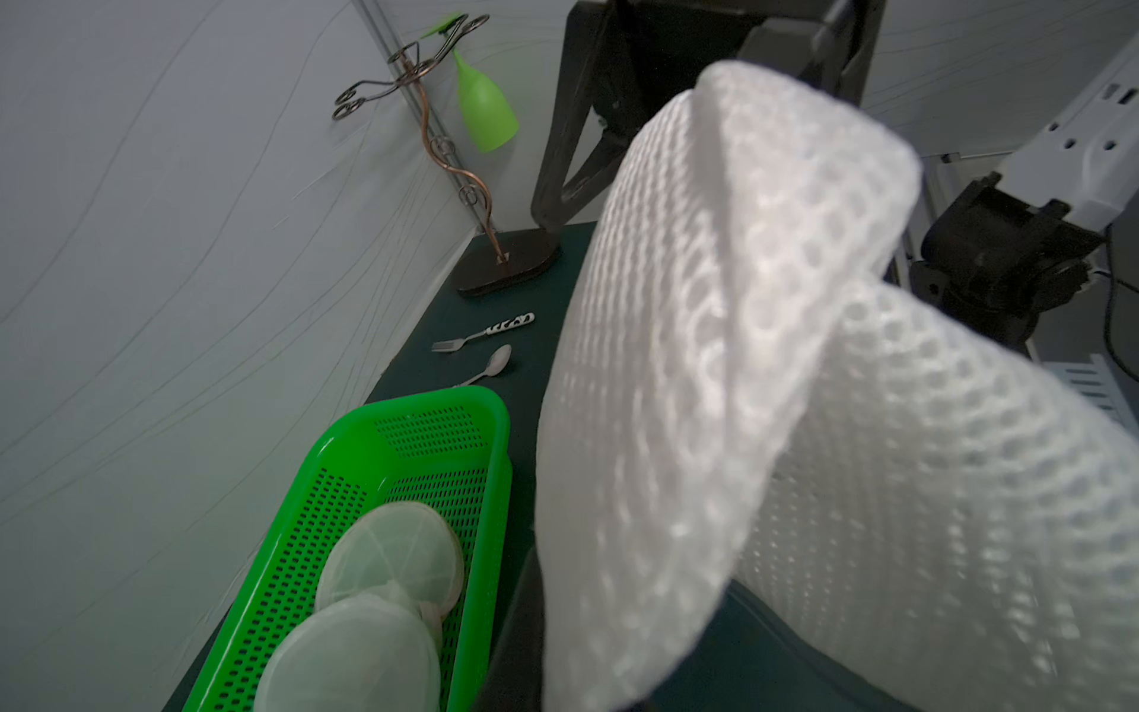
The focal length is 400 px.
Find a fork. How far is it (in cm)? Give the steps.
Location: (452, 345)
Edge pixels: (431, 351), (534, 318)
Apparent span = sqrt((534 - 431)**2 + (351 - 318)**2) = 108 px
Real span ~ 18.5 cm
Distance from the camera = focal length * real span / apparent span = 400 * 18.5 / 108 = 68.5 cm
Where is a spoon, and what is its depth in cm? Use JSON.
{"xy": [500, 357], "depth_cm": 58.3}
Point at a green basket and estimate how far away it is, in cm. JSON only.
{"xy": [421, 448], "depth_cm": 50.4}
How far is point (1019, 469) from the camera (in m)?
0.051
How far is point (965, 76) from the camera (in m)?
0.489
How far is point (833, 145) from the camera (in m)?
0.050
